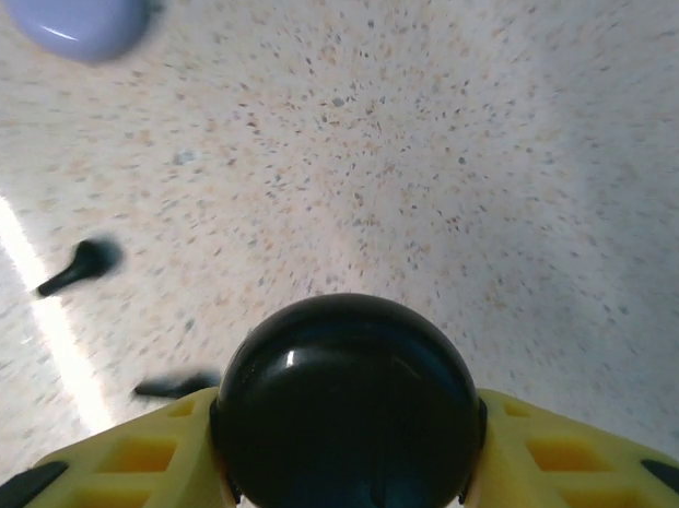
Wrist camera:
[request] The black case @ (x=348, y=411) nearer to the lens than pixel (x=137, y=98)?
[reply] Yes.
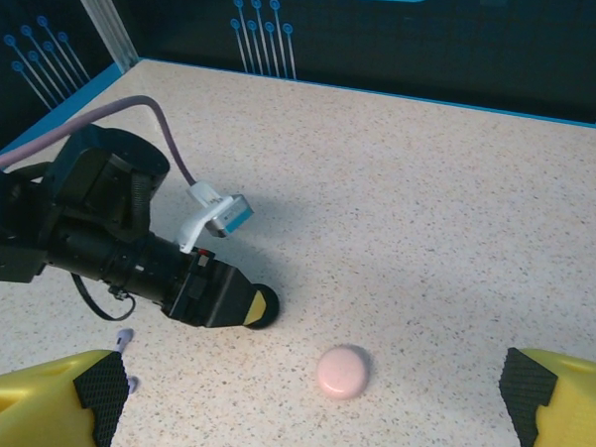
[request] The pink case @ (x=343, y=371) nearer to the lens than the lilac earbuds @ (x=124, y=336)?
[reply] Yes.
